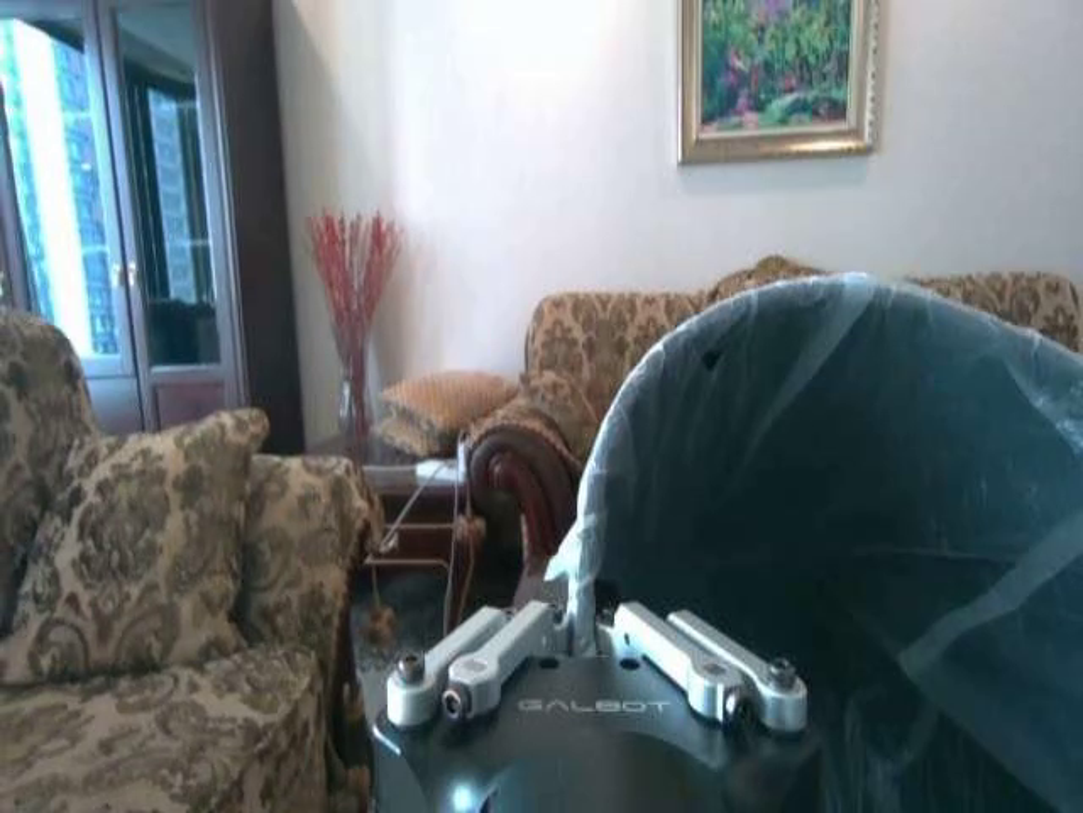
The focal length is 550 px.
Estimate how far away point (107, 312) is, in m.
2.308
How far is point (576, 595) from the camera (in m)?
0.165
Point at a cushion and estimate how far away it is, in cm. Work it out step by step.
Location: (129, 583)
Endpoints: (35, 535), (239, 560)
Size in pixels = sqrt((239 - 35)^2 + (560 - 535)^2) = 206 px
True size ≈ 39.9 cm
Depth = focal length * true size / size in pixels = 550 * 39.9 / 206 = 106.5 cm
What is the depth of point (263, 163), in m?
2.408
